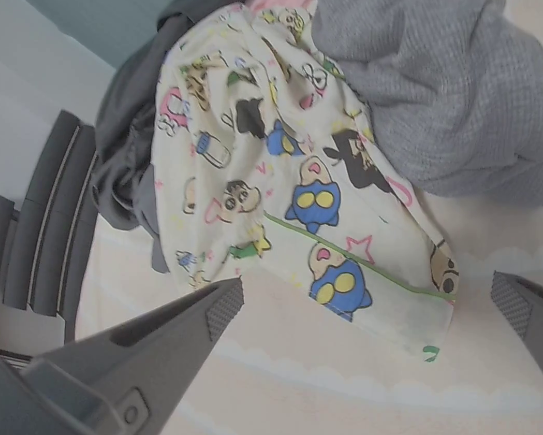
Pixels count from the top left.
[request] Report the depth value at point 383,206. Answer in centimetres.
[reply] 15.6 cm
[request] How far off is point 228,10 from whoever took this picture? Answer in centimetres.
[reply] 23.4 cm
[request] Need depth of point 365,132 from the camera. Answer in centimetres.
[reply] 15.4 cm
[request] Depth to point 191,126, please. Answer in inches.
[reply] 8.7 in
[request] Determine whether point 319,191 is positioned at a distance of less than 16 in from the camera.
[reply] Yes
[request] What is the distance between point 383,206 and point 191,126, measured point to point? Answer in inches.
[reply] 6.5 in
